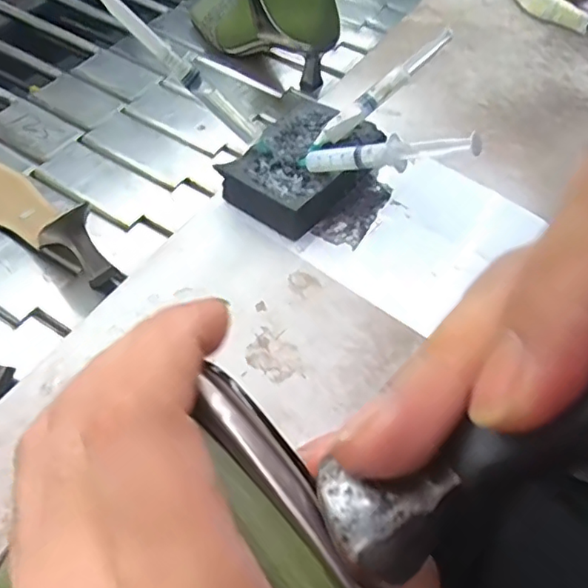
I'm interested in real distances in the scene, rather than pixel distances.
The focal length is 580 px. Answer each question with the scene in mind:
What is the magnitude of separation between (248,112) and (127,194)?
184 millimetres

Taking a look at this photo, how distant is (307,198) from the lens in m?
0.44

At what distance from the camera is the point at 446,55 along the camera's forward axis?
2.076 feet

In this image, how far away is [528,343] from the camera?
9.5 centimetres

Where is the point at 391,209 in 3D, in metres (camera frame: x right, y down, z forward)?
(0.082, -0.071, 0.485)

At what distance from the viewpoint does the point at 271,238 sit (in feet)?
1.50

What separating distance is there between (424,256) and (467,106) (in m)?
0.21

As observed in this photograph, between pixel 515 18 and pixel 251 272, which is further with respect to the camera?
pixel 515 18

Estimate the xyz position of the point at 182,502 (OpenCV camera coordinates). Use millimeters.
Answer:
(-20, 38, 104)

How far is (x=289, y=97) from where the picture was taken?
2.212ft

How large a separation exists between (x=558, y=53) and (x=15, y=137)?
1.985ft

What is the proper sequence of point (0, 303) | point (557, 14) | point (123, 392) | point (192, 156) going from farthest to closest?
point (557, 14)
point (192, 156)
point (0, 303)
point (123, 392)

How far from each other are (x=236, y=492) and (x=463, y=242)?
388 millimetres

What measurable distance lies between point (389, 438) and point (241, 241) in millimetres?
358

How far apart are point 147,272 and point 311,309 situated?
0.416 feet

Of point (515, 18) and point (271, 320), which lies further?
point (515, 18)

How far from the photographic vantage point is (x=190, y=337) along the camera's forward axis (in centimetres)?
12.7

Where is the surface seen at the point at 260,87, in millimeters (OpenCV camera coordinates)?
(-40, -245, 684)

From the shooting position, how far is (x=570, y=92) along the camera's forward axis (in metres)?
0.62

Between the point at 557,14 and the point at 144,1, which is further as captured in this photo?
the point at 144,1

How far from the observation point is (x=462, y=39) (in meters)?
0.67

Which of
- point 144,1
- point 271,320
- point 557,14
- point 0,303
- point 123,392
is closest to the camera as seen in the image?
point 123,392

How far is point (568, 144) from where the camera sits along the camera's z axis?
557 mm
